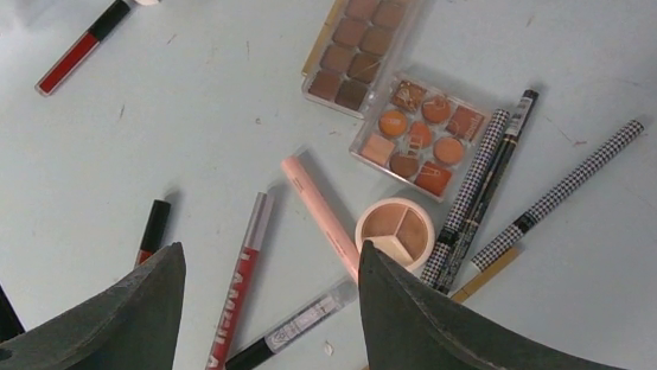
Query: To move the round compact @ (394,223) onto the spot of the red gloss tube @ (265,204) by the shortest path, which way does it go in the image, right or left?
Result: left
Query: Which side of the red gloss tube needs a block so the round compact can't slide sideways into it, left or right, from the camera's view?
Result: right
